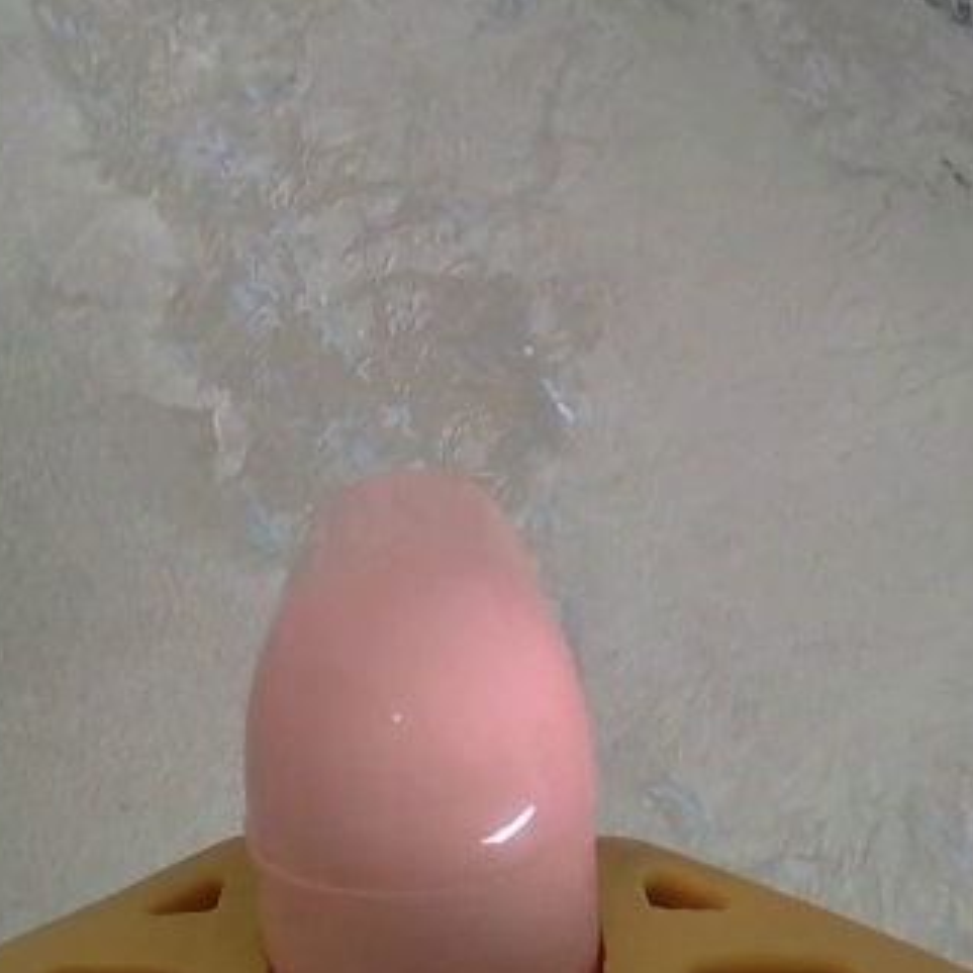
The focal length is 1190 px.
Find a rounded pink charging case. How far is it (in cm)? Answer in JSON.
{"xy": [416, 735], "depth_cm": 6.4}
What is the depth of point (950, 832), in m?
0.245
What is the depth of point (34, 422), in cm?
17.5
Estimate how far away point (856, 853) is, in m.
0.229
